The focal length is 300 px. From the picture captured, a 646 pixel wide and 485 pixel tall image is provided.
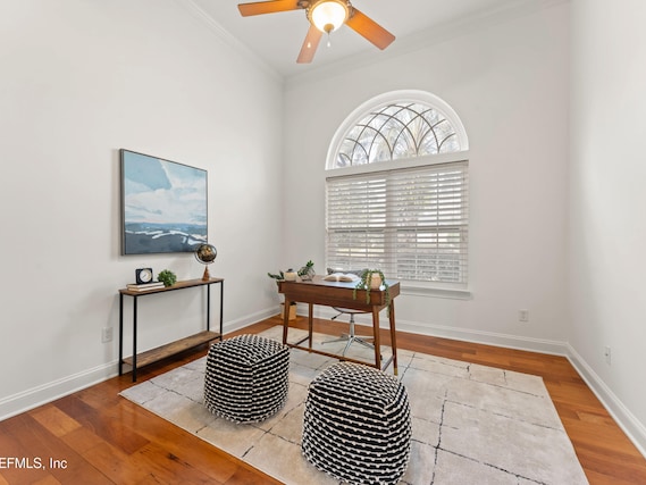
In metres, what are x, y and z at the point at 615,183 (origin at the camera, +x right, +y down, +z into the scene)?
(2.02, -0.41, 2.17)

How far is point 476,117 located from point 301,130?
7.69ft

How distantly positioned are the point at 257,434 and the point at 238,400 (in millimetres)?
222

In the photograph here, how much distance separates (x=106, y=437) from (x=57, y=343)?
0.91 meters

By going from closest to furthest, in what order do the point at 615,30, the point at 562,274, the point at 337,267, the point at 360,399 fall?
the point at 360,399, the point at 615,30, the point at 562,274, the point at 337,267

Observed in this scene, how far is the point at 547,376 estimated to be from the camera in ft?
8.71

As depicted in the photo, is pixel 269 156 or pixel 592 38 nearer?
pixel 592 38

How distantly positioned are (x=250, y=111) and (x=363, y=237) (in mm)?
2332

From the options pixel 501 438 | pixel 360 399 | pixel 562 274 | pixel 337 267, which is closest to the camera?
pixel 360 399

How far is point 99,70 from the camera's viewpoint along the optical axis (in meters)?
2.35

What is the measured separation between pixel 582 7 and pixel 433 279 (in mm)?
2867

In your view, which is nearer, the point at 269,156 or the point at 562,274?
the point at 562,274

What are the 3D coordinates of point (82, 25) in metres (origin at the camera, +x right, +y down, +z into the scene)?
(-1.90, -1.71, 2.23)

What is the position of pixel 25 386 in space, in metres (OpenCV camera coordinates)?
(-2.07, 1.00, 1.94)

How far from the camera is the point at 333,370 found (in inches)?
68.6

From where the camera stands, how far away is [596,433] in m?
1.90

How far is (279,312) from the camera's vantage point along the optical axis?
454cm

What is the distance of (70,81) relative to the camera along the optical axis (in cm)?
217

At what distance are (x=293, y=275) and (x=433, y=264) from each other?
183cm

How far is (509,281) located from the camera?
3328 millimetres

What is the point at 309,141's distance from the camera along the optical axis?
4.46 meters

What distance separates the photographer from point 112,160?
8.02 ft
